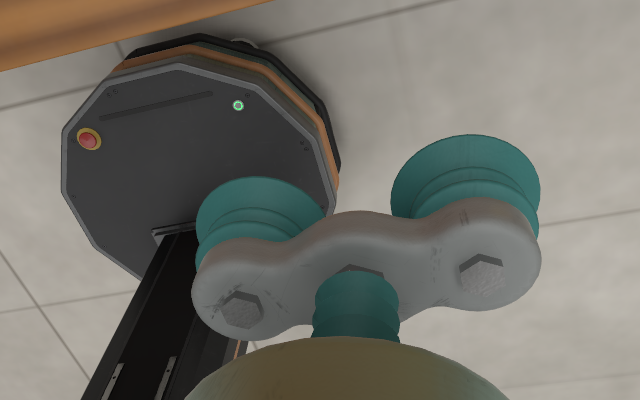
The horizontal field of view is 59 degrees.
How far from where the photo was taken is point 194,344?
87.9 cm

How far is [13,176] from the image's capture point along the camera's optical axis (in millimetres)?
1468

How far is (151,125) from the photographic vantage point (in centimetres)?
106.9

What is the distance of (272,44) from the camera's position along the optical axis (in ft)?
4.026

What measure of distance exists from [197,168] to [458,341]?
0.973m

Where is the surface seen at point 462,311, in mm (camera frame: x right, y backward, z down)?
(400, -1602, 313)

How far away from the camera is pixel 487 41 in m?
1.188

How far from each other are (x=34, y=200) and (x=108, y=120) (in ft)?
1.911

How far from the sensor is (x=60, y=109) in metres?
1.352

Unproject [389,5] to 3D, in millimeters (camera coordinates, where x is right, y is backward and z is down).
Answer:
(142, -1164, -397)

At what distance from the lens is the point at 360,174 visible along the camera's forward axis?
54.56 inches

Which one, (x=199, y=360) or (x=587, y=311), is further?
(x=587, y=311)

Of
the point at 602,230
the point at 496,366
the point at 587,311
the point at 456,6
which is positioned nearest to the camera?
the point at 456,6

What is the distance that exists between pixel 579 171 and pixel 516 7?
429 millimetres

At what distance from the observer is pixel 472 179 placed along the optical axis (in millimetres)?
111

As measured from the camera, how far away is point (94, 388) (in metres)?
0.855

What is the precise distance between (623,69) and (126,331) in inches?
43.63

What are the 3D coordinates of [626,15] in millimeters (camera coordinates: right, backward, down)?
(613, -1139, -369)

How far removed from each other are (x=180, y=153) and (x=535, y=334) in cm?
113.5

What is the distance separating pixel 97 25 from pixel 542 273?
1.393m

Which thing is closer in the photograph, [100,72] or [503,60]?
[503,60]

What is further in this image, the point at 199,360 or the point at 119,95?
the point at 119,95

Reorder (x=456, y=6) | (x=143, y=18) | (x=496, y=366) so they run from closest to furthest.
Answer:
(x=143, y=18) → (x=456, y=6) → (x=496, y=366)
